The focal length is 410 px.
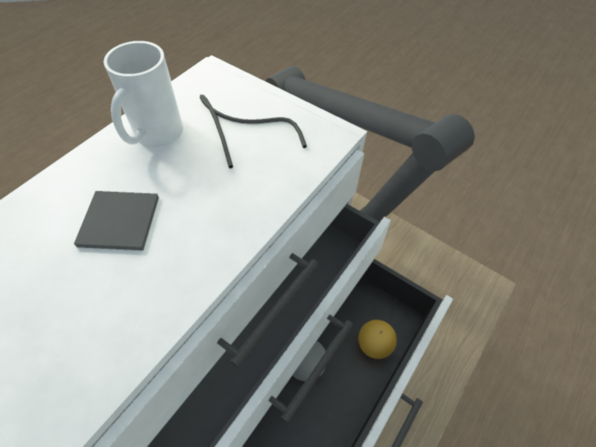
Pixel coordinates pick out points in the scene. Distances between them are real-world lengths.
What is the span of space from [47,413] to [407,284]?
54.0 centimetres

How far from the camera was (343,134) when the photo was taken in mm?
558

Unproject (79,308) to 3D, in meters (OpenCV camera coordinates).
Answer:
(-0.218, 0.085, 0.411)

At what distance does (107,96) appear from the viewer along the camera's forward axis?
248.5 centimetres

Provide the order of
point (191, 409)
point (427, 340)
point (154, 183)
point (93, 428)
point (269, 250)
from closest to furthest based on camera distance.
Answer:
point (93, 428) → point (269, 250) → point (154, 183) → point (191, 409) → point (427, 340)

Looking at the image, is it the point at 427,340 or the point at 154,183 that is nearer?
the point at 154,183

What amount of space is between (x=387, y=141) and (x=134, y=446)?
2142 millimetres

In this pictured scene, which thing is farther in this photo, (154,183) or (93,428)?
(154,183)

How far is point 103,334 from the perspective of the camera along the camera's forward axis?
15.60 inches

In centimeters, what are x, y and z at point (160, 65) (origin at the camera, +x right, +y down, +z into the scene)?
(-15.5, -17.7, 46.3)

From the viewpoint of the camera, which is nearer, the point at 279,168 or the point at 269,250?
the point at 269,250

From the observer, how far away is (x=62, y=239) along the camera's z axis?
455 millimetres

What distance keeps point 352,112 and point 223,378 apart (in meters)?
0.477

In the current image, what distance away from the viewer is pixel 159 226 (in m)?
0.468

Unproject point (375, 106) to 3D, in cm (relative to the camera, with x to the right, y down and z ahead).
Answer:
(12.9, -19.4, 68.6)

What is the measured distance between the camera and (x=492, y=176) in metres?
2.189

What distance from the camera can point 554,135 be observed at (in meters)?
2.379

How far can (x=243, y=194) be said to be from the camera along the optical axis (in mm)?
497

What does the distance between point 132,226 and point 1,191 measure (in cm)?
207.2

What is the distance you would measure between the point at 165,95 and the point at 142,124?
0.153ft

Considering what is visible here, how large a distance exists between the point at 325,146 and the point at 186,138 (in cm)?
18.5

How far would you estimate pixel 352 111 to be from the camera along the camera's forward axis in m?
0.714

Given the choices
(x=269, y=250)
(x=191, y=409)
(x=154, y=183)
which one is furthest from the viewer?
(x=191, y=409)
